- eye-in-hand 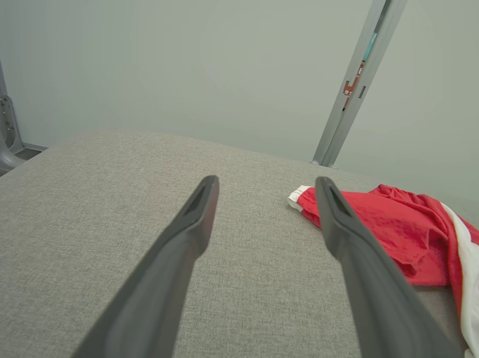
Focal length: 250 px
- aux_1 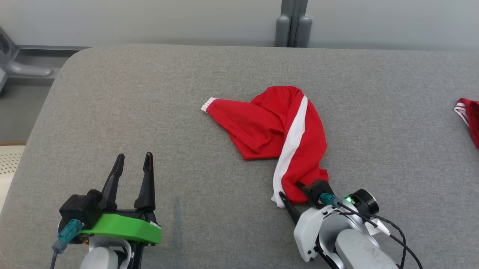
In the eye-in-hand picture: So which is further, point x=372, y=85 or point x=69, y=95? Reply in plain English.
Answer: Point x=69, y=95 is the more distant one.
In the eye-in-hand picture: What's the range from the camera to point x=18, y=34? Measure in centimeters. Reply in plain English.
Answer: It's about 65.9 cm away.
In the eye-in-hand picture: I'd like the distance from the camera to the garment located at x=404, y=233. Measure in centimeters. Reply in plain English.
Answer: Roughly 24.3 cm from the viewpoint.
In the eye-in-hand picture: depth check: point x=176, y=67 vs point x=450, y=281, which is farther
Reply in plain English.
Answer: The more distant is point x=176, y=67.
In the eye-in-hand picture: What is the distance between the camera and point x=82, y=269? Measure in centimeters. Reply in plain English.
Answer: It's about 20.9 cm away.
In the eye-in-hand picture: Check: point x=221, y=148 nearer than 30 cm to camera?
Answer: No.
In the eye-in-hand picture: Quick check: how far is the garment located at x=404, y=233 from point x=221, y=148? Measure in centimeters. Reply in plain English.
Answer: Around 31.1 cm, point to point.
